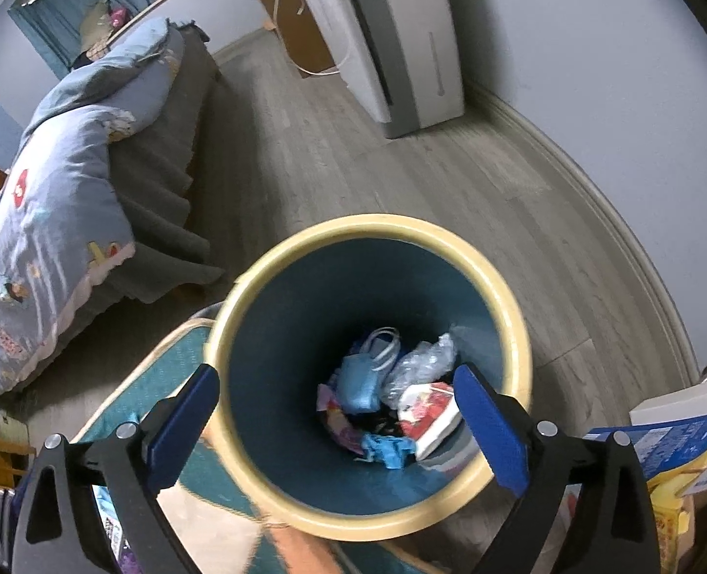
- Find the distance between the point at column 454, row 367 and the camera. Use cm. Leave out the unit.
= 35.5
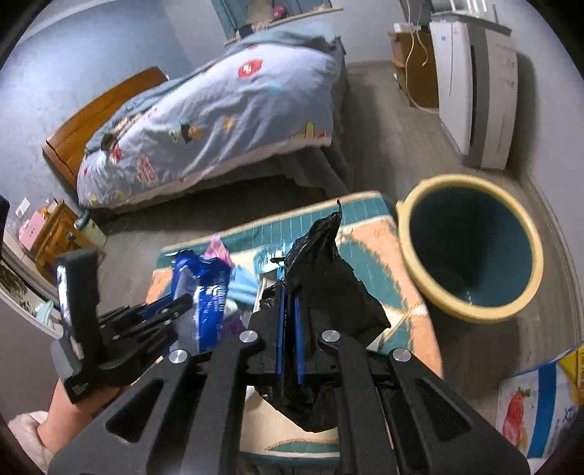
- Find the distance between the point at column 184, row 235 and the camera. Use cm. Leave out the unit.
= 91.6
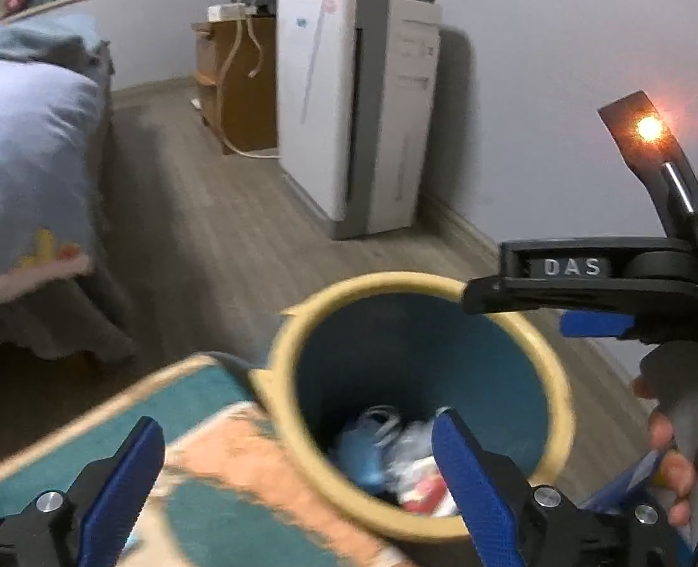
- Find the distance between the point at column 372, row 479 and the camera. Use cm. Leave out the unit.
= 39.1
